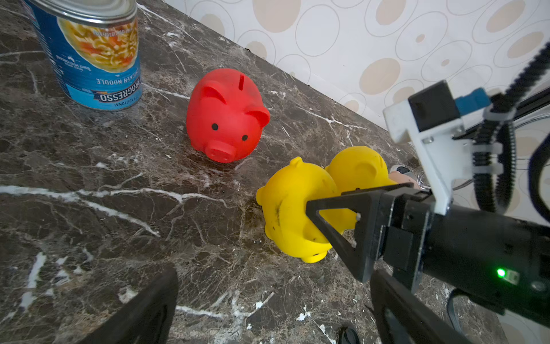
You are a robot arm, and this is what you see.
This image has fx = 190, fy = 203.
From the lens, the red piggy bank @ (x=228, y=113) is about 22 cm away.
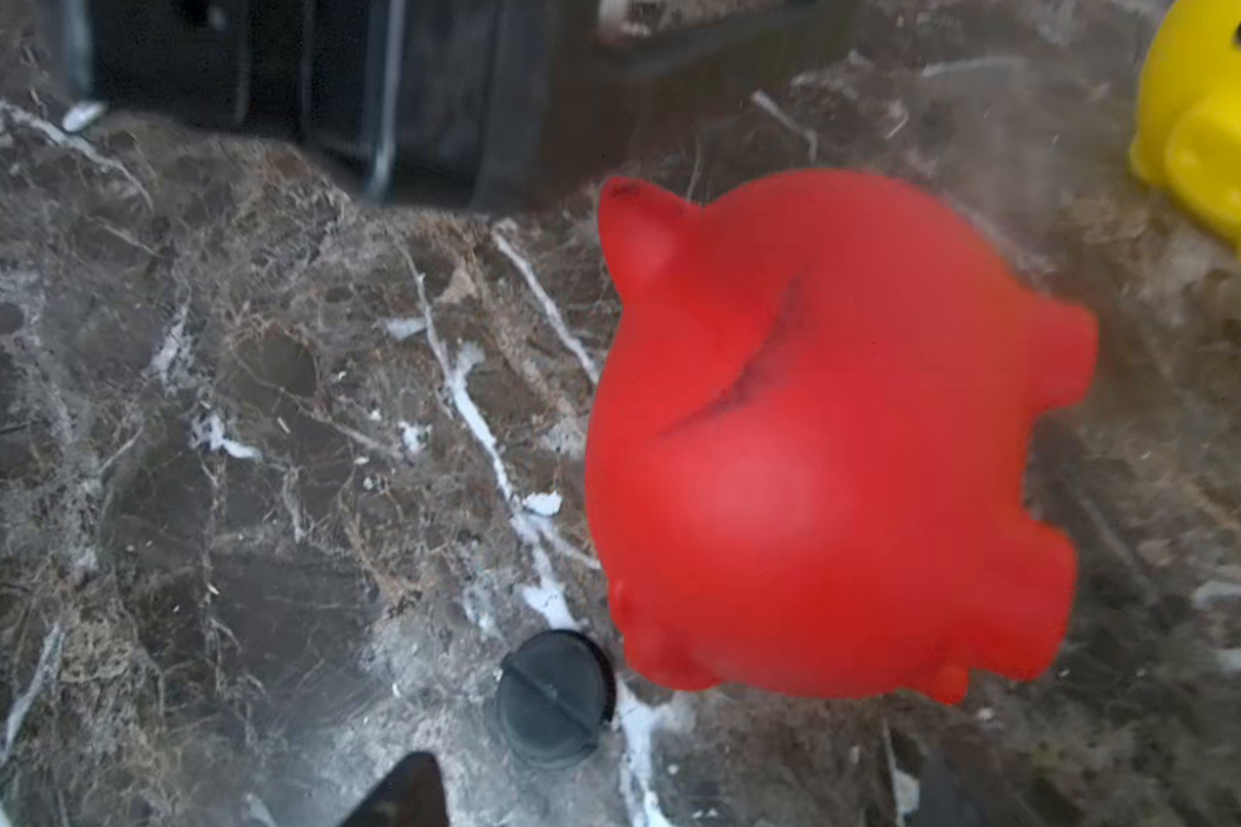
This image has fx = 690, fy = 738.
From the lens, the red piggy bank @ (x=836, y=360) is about 12 cm away.
